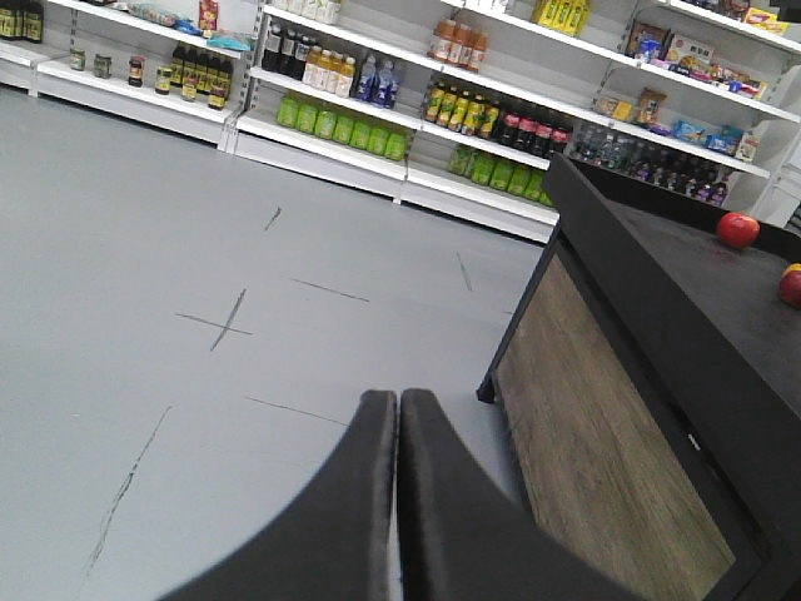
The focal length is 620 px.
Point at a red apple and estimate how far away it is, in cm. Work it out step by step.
Location: (739, 231)
Opposite edges: (729, 246), (744, 216)
Apparent span = sqrt((744 - 729)**2 + (246 - 216)**2) = 34 px
True span ~ 6.8 cm
Depth = focal length * true span / apparent span = 620 * 6.8 / 34 = 124.0 cm
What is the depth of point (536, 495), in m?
1.367
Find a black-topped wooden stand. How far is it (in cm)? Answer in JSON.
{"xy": [643, 376], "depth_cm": 98.2}
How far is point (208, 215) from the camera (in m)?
2.464
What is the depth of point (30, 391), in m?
1.379
